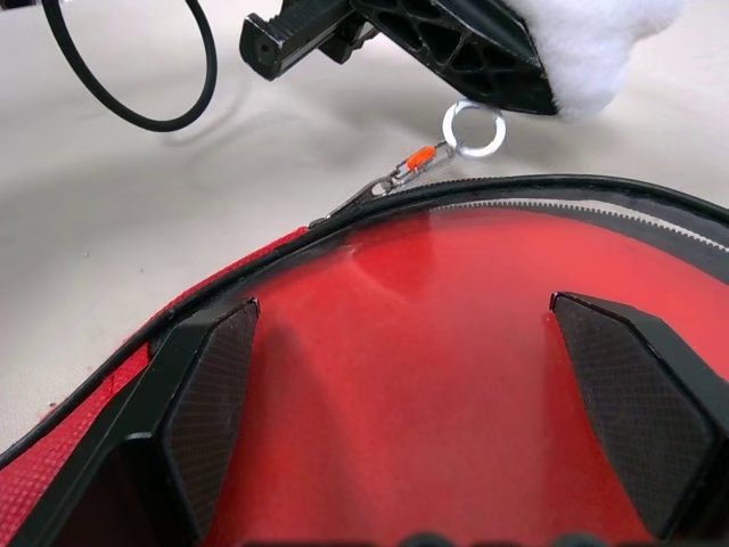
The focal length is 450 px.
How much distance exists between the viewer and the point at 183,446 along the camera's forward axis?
64 mm

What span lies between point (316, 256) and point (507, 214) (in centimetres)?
5.8

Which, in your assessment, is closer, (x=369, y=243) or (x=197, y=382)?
(x=197, y=382)

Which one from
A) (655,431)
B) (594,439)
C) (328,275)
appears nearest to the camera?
(655,431)

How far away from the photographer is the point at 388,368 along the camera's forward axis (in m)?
0.105

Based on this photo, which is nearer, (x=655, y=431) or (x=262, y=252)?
(x=655, y=431)

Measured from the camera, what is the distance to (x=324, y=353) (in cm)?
10.8

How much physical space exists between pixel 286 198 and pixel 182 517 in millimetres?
121

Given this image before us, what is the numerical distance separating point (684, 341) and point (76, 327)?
0.150 metres

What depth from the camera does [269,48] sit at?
0.134 meters

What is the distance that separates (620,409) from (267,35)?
0.426ft

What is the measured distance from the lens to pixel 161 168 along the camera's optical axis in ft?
0.615

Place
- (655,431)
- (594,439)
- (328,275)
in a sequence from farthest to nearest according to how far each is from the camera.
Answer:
(328,275) → (594,439) → (655,431)

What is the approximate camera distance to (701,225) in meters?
0.129

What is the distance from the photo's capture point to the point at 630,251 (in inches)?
4.99

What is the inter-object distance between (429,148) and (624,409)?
11.1 cm

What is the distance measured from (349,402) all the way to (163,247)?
9.3cm

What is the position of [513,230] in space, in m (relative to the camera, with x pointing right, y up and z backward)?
(0.045, 0.012, -0.131)

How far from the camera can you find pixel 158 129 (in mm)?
201

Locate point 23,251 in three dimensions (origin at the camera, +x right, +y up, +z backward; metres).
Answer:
(-0.118, 0.007, -0.157)

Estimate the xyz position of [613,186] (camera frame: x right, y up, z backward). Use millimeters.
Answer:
(76, 26, -133)

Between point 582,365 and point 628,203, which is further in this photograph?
point 628,203

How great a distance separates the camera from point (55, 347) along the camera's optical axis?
0.129 m
